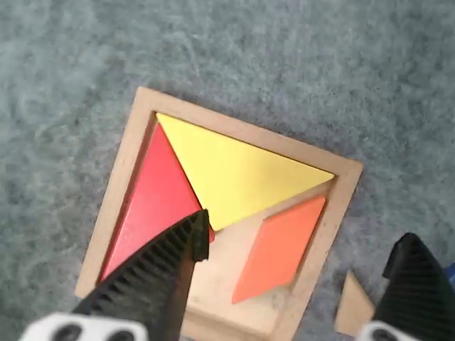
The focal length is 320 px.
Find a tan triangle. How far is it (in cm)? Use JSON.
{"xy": [353, 305], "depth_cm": 17.7}
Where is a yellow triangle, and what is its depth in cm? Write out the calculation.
Location: (227, 174)
Edges: (215, 229), (246, 143)
Size in the image = √((246 - 215)² + (229 - 143)²) = 91 px
Actual size ≈ 4.8 cm
Depth = focal length × actual size / size in the image = 320 × 4.8 / 91 = 16.9 cm
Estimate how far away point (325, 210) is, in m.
0.168
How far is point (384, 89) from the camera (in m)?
0.169
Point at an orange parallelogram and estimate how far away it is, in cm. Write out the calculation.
Location: (281, 249)
Edges: (254, 239), (301, 259)
Size in the image = √((301 - 254)² + (259 - 239)²) = 51 px
Actual size ≈ 2.7 cm
Depth = focal length × actual size / size in the image = 320 × 2.7 / 51 = 16.9 cm
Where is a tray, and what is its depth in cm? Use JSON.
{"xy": [241, 126], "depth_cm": 16.6}
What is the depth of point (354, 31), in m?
0.167
